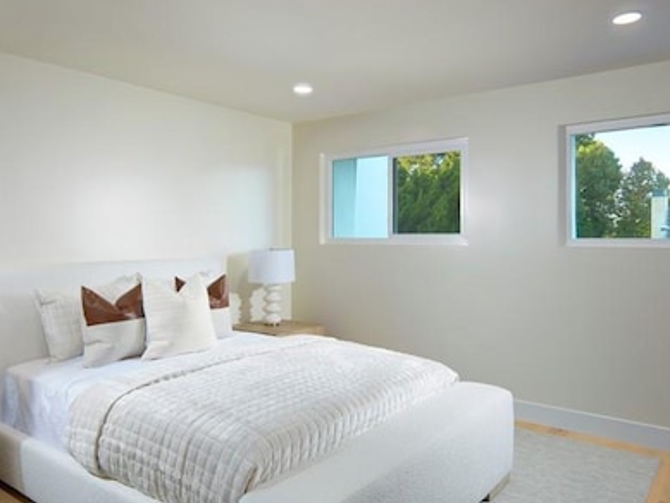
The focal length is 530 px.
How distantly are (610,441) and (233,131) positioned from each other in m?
3.65

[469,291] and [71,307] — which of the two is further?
[469,291]

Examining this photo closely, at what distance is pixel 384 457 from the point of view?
1934 millimetres

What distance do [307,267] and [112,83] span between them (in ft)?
7.41

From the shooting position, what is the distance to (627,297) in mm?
3409

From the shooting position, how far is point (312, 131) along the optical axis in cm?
495

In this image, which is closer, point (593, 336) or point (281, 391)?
point (281, 391)

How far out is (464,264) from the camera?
159 inches

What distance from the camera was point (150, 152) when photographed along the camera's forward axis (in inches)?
152

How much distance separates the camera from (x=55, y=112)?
333 cm

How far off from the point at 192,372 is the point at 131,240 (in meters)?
1.57

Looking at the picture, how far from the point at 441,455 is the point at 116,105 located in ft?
10.0

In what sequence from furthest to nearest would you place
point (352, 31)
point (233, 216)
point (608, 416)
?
point (233, 216) → point (608, 416) → point (352, 31)

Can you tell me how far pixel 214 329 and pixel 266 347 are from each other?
0.51m

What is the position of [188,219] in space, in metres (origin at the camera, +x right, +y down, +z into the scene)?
(-1.15, -0.25, 4.15)

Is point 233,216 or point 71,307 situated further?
point 233,216

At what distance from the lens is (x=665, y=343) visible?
3.28 m

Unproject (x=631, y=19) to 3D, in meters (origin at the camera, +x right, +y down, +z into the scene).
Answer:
(1.44, -1.13, 2.63)

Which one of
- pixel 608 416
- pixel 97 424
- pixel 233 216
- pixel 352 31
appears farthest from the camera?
pixel 233 216

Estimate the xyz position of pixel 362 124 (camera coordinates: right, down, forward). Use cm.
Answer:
(23, -109, 461)

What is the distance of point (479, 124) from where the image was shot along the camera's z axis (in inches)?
157

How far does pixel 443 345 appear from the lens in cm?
415

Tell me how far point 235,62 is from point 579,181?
7.96 feet
